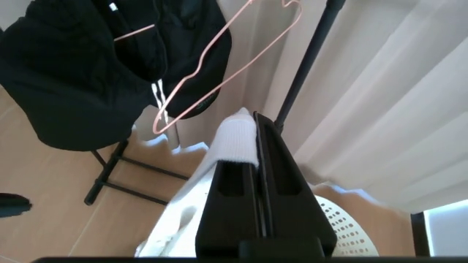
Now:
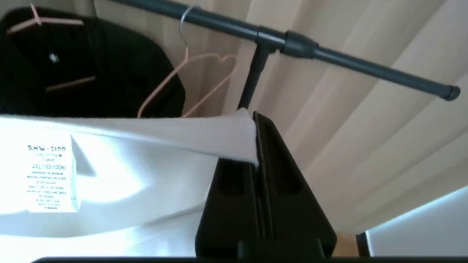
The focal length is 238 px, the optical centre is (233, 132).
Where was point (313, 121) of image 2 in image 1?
[380, 83]
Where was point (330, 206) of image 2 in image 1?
[385, 180]
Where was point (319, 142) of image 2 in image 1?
[384, 107]
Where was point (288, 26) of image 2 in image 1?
out of view
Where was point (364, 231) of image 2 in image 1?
[422, 211]
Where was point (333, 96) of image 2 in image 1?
[411, 51]
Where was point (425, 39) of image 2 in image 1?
out of view
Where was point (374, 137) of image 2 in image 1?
[457, 104]
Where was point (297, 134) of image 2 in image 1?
[358, 97]
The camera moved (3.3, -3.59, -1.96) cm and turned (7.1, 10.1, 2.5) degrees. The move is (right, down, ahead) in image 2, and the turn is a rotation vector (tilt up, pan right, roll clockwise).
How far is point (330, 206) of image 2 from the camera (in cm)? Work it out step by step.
Same point in image 1: (385, 180)
Lens distortion: small
Corrected for the turn = (385, 180) rotated by (-7.1, -10.1, -2.5) degrees = (337, 200)
Parallax in x = 337 - 330 = 7 px, too small to triangulate
Estimated depth ≈ 128.2 cm
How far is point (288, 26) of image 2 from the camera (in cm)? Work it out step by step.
Same point in image 1: out of view, so can't triangulate
Estimated depth ≈ 61.1 cm
